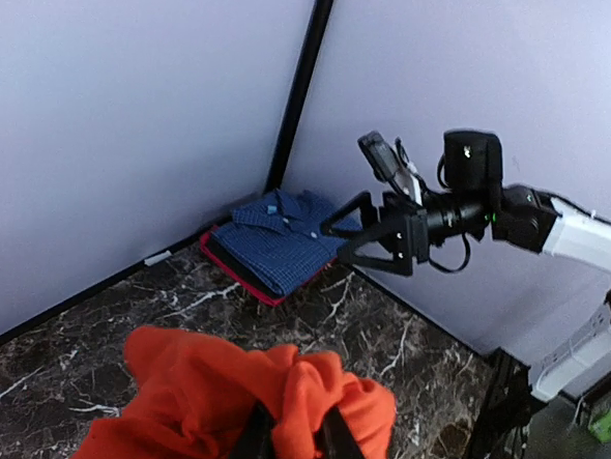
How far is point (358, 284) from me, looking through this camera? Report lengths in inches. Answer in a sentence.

The distance between the lens and point (358, 284) is 31.8 inches.

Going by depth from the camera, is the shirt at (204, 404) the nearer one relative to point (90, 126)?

Yes.

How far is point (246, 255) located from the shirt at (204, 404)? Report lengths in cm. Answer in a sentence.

The direct distance between point (246, 255) and the shirt at (204, 404) works out to 58.1 centimeters.

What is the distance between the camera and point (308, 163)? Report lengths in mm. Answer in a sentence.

From the viewpoint of this photo, point (308, 163) is 899 millimeters away.

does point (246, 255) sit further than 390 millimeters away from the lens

Yes.

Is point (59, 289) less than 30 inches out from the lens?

Yes.

